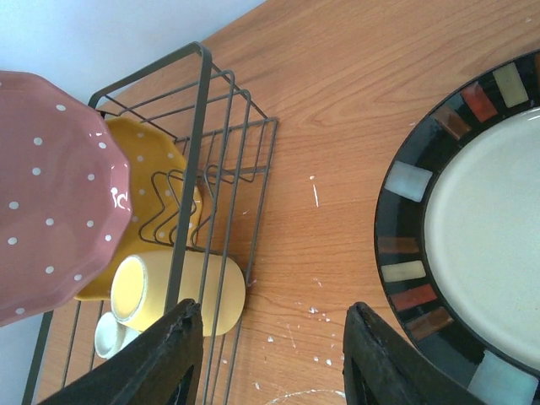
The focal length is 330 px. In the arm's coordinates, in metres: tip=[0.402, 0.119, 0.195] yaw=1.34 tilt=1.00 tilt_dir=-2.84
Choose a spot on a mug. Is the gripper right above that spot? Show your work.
Mug: at (141, 278)
Spot straight below the gripper: (430, 312)
Error right in the image ≈ -0.193 m
Error up in the image ≈ 0.027 m
Image right, in the arm's axes = (cos(yaw), sin(yaw)) = (cos(1.34), sin(1.34)) = (0.229, 0.973)
Image up, in the arm's axes = (-sin(yaw), cos(yaw)) = (-0.973, 0.229)
Move = error right * image right + error up * image up = -0.193 * (0.229, 0.973) + 0.027 * (-0.973, 0.229) = (-0.070, -0.182) m
Target = tip + move = (0.402, 0.119) + (-0.070, -0.182) = (0.332, -0.063) m
Distance to move = sqrt((-0.070)^2 + (-0.182)^2) = 0.195 m
Lined up (within 0.02 m)? 0.195 >= 0.02, so no
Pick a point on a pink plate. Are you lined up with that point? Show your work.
Pink plate: at (66, 206)
Spot straight below the gripper: (430, 312)
Error right in the image ≈ -0.224 m
Error up in the image ≈ 0.081 m
Image right, in the arm's axes = (cos(yaw), sin(yaw)) = (cos(1.34), sin(1.34)) = (0.229, 0.973)
Image up, in the arm's axes = (-sin(yaw), cos(yaw)) = (-0.973, 0.229)
Move = error right * image right + error up * image up = -0.224 * (0.229, 0.973) + 0.081 * (-0.973, 0.229) = (-0.130, -0.199) m
Target = tip + move = (0.402, 0.119) + (-0.130, -0.199) = (0.272, -0.080) m
Distance to move = sqrt((-0.130)^2 + (-0.199)^2) = 0.238 m
Lined up (within 0.02 m)? 0.238 >= 0.02, so no
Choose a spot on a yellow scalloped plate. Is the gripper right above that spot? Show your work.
Yellow scalloped plate: at (150, 152)
Spot straight below the gripper: (430, 312)
Error right in the image ≈ -0.261 m
Error up in the image ≈ 0.177 m
Image right, in the arm's axes = (cos(yaw), sin(yaw)) = (cos(1.34), sin(1.34)) = (0.229, 0.973)
Image up, in the arm's axes = (-sin(yaw), cos(yaw)) = (-0.973, 0.229)
Move = error right * image right + error up * image up = -0.261 * (0.229, 0.973) + 0.177 * (-0.973, 0.229) = (-0.232, -0.213) m
Target = tip + move = (0.402, 0.119) + (-0.232, -0.213) = (0.170, -0.094) m
Distance to move = sqrt((-0.232)^2 + (-0.213)^2) = 0.315 m
Lined up (within 0.02 m)? 0.315 >= 0.02, so no
